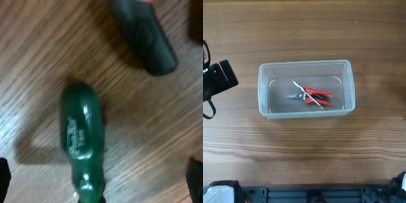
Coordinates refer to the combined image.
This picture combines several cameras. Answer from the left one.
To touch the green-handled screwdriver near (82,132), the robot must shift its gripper 0.006 m left, 0.029 m up and 0.011 m back.
